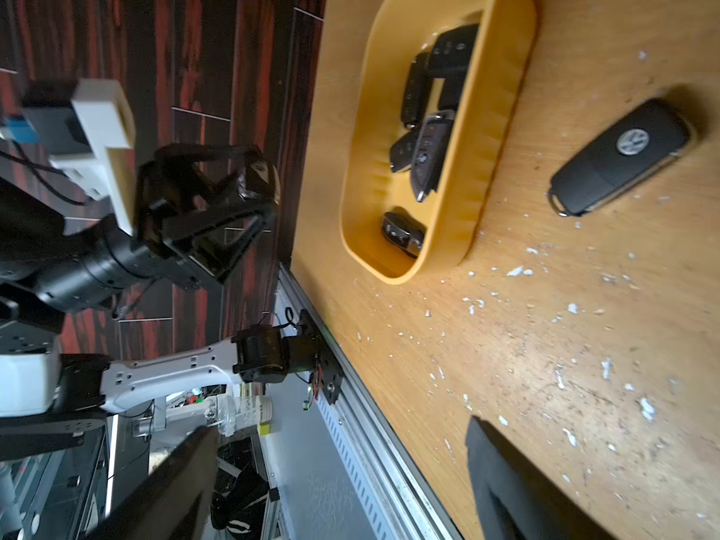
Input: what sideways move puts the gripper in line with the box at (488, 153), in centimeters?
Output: right: 12.0
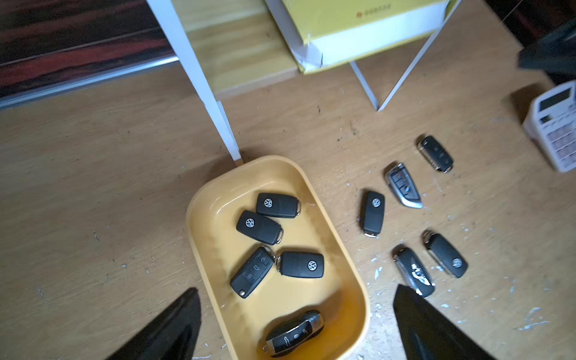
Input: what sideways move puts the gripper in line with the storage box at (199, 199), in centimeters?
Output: left: 12.7
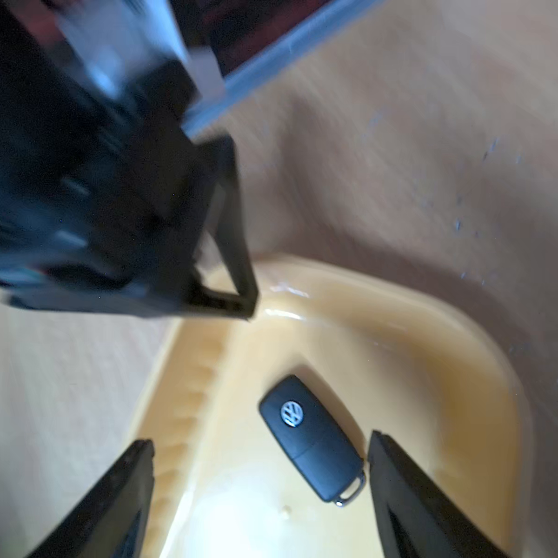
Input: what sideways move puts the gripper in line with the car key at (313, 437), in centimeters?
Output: right: 3.3
